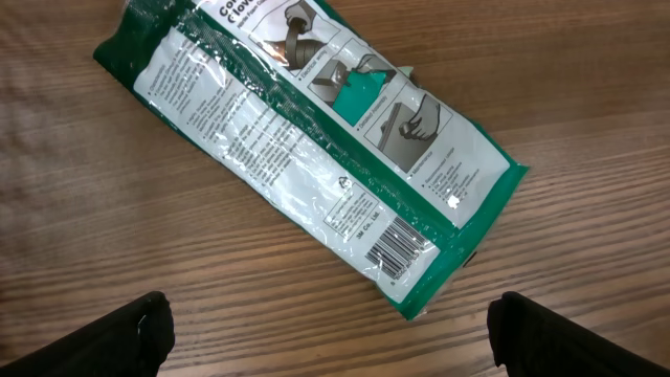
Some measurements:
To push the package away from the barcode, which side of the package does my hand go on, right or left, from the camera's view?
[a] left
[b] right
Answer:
b
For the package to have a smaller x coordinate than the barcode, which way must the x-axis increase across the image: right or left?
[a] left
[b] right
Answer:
b
